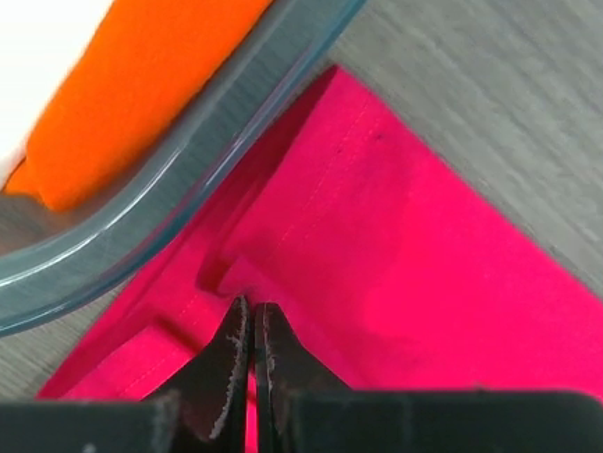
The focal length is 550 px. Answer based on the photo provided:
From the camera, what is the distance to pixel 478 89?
7.77 inches

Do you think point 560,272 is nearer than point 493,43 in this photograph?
No

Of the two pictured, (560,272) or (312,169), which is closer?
(312,169)

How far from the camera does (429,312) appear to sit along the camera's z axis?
0.21 m

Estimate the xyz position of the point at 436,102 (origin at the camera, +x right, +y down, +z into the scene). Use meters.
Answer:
(0.047, -0.043, 0.196)

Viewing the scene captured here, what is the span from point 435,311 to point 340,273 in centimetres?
4.1

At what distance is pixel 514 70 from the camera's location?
0.650 ft

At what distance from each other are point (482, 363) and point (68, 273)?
0.561ft

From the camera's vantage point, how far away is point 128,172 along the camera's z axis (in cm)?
10.4

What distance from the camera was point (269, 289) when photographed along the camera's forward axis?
0.656 ft

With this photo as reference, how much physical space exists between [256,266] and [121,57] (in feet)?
0.36

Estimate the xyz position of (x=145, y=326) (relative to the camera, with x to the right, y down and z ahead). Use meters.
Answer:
(-0.057, 0.037, 0.197)

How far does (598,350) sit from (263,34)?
0.20 meters

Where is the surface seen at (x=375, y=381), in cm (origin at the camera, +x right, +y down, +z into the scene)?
(2.9, 6.0, 21.3)

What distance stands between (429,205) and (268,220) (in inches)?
2.33

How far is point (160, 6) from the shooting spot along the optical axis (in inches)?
3.83

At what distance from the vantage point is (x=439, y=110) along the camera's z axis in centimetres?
19.7

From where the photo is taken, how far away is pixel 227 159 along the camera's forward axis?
0.331 feet

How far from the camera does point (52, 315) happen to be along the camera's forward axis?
10.3cm

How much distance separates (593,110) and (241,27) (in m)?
0.16
